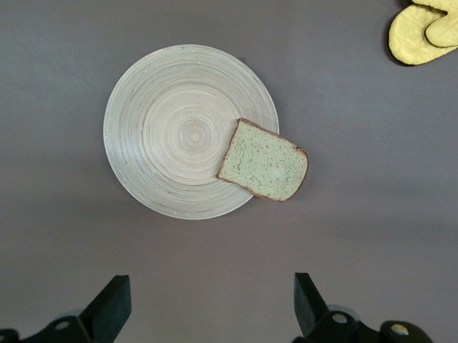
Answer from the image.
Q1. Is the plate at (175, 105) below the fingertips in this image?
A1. No.

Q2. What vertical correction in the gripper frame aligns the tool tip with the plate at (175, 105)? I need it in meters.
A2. Go 0.157 meters up.

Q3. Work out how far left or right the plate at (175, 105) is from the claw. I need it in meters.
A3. Best guess: 0.090 meters to the left.

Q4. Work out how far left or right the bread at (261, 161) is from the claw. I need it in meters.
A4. Best guess: 0.062 meters to the right.

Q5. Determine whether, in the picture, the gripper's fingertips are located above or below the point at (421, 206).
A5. In the picture, the gripper's fingertips are below the point at (421, 206).

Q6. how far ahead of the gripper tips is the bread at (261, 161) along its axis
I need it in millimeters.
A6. The bread at (261, 161) is 320 millimeters ahead.

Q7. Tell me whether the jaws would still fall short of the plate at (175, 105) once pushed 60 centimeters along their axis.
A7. no

